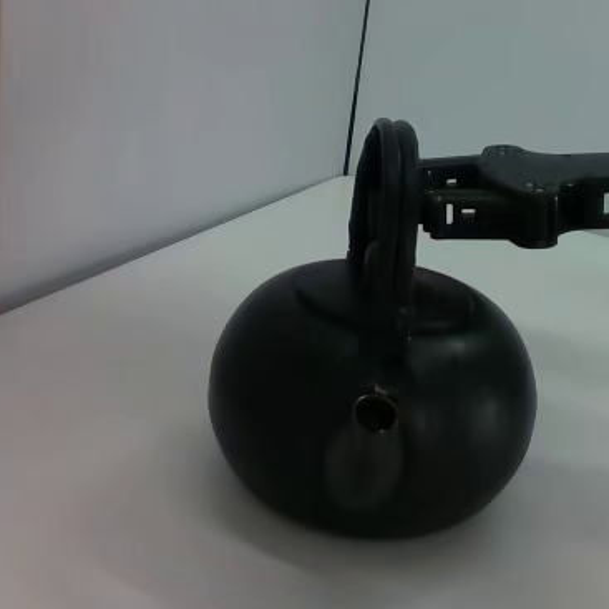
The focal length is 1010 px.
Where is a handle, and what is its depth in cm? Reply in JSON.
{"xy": [387, 213], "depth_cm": 36.8}
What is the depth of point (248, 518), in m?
0.40
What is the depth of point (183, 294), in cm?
61.0
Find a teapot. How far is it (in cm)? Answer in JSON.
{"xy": [370, 418], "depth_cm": 36.1}
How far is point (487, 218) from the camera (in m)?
0.42
